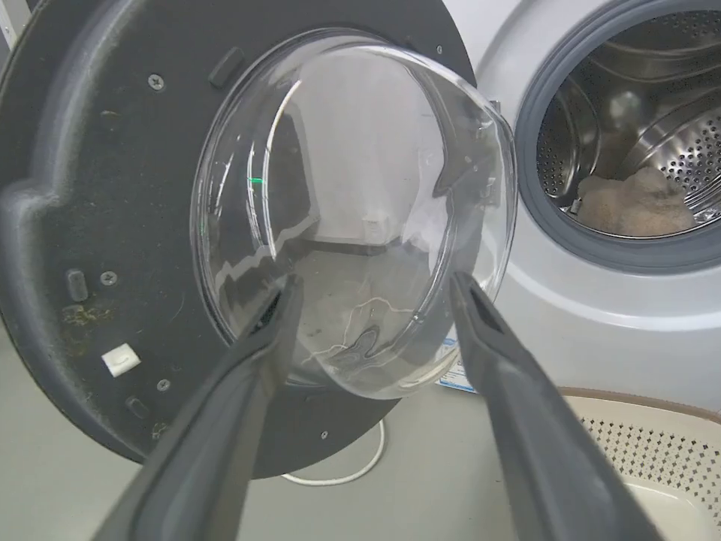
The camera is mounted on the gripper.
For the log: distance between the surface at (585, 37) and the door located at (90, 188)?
496 mm

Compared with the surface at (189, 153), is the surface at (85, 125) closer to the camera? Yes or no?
yes

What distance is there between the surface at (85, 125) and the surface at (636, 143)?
890 mm

